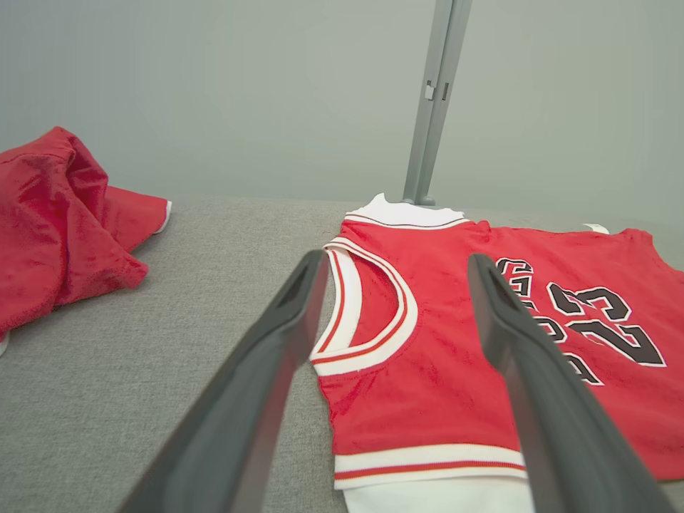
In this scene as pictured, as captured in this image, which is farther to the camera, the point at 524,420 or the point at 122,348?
the point at 122,348

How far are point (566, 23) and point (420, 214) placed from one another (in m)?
0.546

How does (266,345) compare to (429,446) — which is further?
(429,446)

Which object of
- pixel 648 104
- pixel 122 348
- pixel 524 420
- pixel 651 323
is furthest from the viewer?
pixel 648 104

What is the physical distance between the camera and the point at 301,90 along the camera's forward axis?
64.2cm

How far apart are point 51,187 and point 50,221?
2.3cm

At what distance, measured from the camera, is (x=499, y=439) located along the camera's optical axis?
0.647ft

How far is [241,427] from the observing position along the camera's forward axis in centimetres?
6.5

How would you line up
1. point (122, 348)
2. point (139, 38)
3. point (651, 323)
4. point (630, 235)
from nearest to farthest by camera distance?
point (122, 348) < point (651, 323) < point (630, 235) < point (139, 38)

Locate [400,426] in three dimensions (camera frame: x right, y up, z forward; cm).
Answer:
(3.4, -10.0, 20.4)

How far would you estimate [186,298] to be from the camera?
0.931 feet

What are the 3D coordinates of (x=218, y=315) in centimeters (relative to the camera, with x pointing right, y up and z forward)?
(-9.1, -4.3, 27.0)

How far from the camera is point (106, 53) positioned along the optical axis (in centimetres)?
59.1

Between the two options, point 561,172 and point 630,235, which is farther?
point 561,172

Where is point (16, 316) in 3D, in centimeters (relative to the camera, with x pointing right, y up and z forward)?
(-20.5, -3.8, 23.4)

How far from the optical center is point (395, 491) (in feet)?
0.589

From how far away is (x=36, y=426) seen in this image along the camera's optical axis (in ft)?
0.658

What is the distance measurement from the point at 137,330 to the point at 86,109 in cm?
58.1

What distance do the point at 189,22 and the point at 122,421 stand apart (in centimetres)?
61.5

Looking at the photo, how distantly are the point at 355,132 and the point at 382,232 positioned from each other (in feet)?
1.277

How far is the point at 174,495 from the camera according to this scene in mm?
55

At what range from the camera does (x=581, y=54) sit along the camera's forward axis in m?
0.633

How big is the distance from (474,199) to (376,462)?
0.733m
